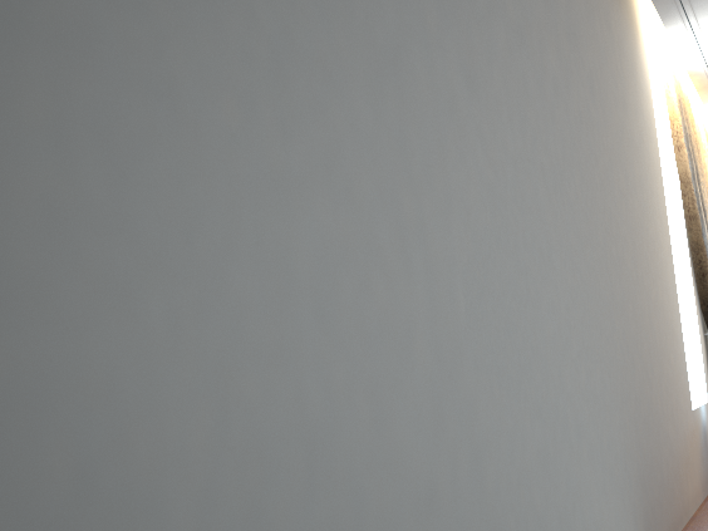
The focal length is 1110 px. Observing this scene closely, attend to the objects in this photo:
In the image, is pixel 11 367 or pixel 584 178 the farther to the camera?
pixel 584 178

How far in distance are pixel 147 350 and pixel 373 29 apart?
5.24 ft

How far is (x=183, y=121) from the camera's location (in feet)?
7.33

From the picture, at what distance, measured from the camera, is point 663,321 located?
8385 mm

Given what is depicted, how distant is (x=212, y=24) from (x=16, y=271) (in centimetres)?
87

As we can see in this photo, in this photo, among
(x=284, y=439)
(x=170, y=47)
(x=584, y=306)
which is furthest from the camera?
(x=584, y=306)

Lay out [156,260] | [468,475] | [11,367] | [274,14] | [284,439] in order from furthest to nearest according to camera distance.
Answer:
[468,475] > [274,14] > [284,439] > [156,260] > [11,367]

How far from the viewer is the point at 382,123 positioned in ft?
10.7

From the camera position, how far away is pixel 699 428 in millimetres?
9691

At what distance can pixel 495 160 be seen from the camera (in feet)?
14.4

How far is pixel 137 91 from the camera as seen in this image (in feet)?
6.89

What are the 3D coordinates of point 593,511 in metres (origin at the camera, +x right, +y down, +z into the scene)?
(1.13, 1.16, 5.19)

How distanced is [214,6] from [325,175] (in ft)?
1.90

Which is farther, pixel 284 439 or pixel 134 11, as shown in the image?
pixel 284 439

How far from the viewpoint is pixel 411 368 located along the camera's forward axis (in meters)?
3.21

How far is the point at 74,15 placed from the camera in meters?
1.95

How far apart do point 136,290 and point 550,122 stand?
379 centimetres

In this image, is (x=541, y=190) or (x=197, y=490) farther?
(x=541, y=190)

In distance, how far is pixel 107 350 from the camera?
1909 mm

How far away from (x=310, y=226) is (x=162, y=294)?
690 millimetres

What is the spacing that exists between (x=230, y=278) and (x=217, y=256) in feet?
0.20

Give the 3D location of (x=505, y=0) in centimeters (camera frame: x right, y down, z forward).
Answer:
(67, -118, 492)

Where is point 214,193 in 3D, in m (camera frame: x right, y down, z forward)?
(-0.28, -0.15, 2.30)
